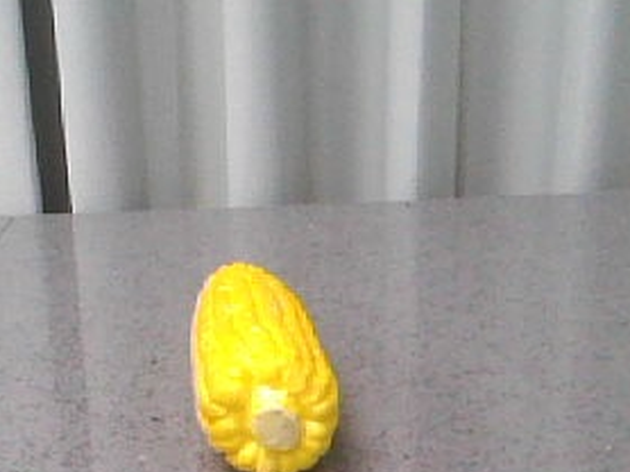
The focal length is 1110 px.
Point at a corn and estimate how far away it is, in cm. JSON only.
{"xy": [268, 393], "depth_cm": 36.5}
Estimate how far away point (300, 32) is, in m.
0.735
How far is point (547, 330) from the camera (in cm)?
51.5
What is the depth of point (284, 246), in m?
0.681
